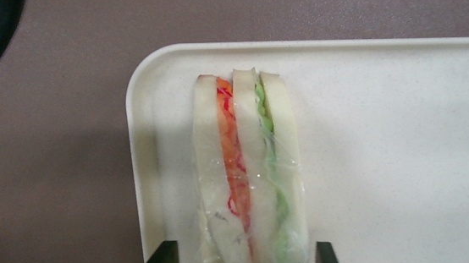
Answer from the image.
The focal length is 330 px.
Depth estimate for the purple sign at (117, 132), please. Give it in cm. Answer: no purple sign visible
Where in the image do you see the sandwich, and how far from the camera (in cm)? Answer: (245, 195), 14.2 centimeters
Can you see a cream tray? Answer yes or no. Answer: yes
